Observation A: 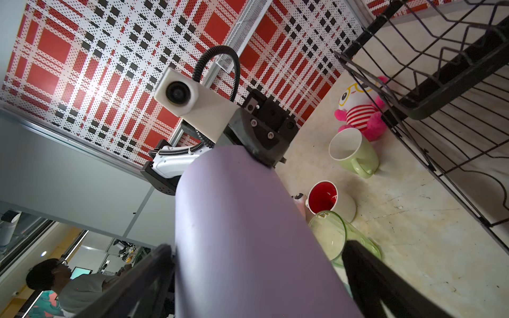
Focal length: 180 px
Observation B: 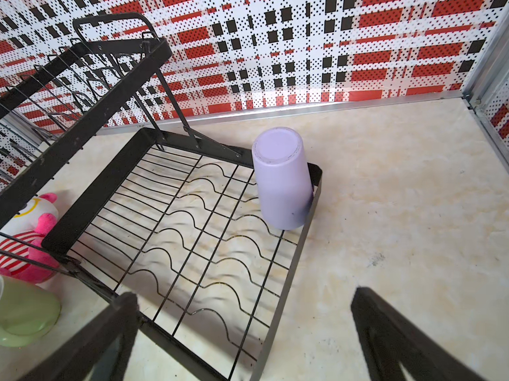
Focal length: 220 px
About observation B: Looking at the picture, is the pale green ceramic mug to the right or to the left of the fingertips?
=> left
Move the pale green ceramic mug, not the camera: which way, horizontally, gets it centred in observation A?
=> left
